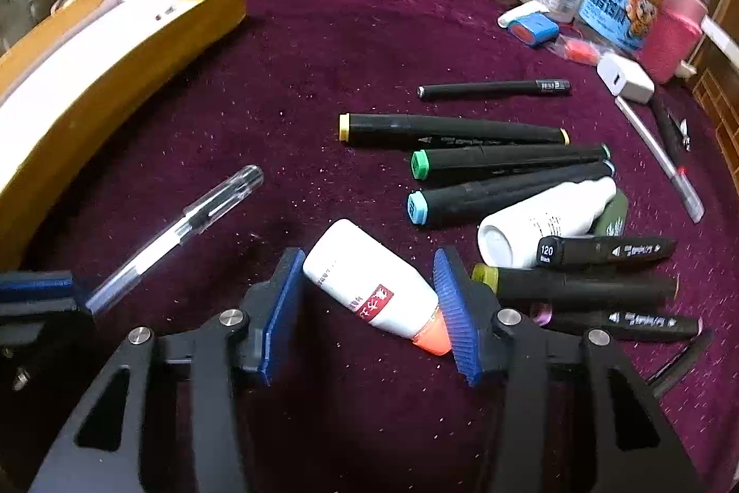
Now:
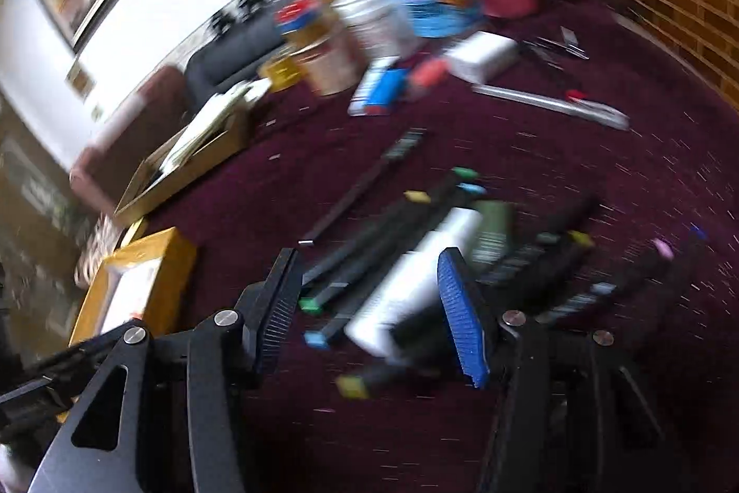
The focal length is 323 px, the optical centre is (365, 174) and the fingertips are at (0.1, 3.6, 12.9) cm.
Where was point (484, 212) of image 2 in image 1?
[618, 199]
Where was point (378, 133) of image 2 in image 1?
[519, 55]
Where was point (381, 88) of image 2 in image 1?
[539, 25]
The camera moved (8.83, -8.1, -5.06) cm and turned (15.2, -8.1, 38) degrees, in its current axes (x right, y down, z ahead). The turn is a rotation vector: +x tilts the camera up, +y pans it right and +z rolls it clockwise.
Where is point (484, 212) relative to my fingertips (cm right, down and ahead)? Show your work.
Same point in image 1: (618, 199)
Lens distortion: too large to triangulate
Depth by eye ~ 18.9 cm
Right of the camera ~ 7.4 cm
Down from the camera ~ 2.3 cm
Offset = (right, down, depth) - fingertips = (7.4, 2.3, 18.9) - (0.1, 3.6, 12.9) = (7.3, -1.3, 6.0) cm
Between the fingers? no
